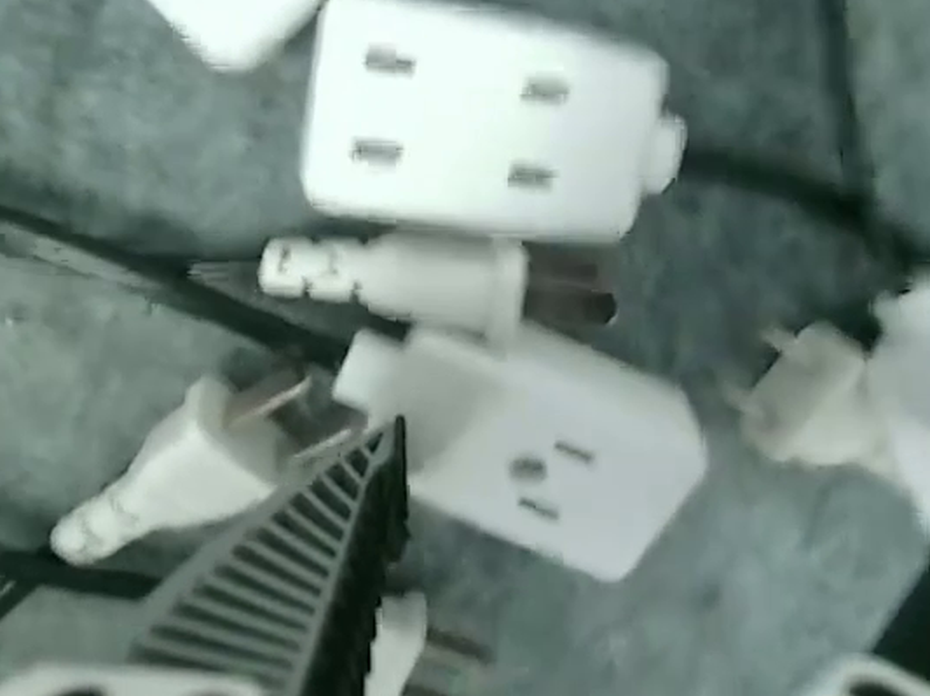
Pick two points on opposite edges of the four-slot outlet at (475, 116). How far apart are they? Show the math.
Physical span ≈ 5.2 cm
Endpoints: (309, 93), (682, 146)
Span in the image = √((682 − 309)² + (146 − 93)²) = 377 px
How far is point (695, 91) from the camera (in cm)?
12.1
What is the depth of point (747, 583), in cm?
15.2
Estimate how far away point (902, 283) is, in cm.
13.4
